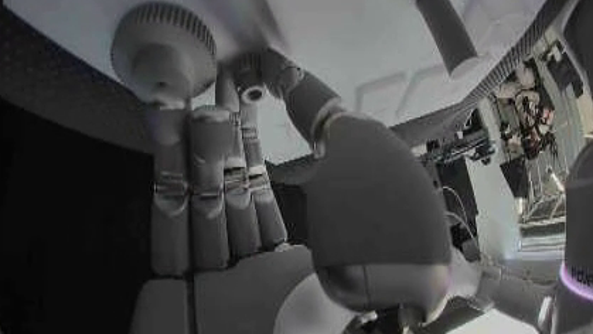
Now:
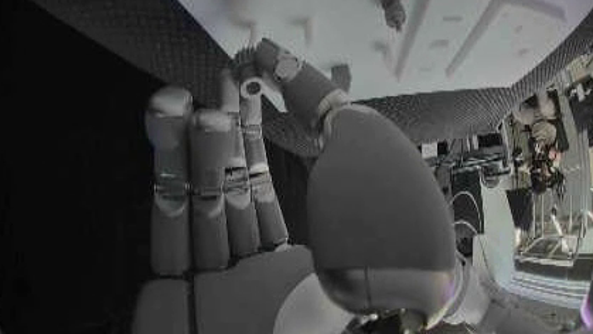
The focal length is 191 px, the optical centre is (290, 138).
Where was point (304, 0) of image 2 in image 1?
[283, 116]
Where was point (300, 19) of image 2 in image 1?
[282, 123]
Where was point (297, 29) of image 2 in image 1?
[280, 127]
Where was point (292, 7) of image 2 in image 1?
[275, 120]
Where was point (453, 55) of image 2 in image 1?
[396, 109]
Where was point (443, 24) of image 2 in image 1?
[379, 102]
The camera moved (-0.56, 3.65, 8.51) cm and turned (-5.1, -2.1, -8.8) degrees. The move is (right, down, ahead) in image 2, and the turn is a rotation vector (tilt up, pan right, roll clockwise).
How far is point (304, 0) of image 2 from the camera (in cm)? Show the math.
Match in image 1: (283, 116)
Lens distortion: too large to triangulate
Depth by eye ≈ 11.4 cm
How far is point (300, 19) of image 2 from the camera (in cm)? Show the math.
Match in image 1: (282, 123)
Lens distortion: too large to triangulate
Depth by eye ≈ 13.0 cm
